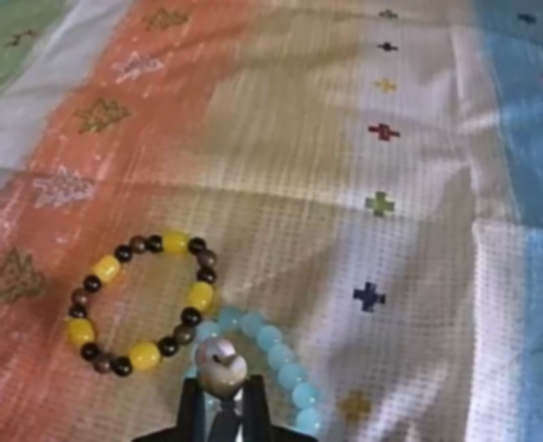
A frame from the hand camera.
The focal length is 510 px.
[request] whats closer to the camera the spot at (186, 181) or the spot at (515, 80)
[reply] The spot at (186, 181).
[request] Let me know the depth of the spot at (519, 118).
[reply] Roughly 33.2 centimetres.
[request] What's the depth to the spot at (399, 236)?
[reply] Roughly 26.6 centimetres.
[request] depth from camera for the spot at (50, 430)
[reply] Roughly 20.4 centimetres.
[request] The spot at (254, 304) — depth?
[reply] Roughly 24.5 centimetres.
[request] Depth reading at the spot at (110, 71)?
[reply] Roughly 37.6 centimetres.
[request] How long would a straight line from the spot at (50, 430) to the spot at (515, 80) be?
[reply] Roughly 39.5 centimetres.
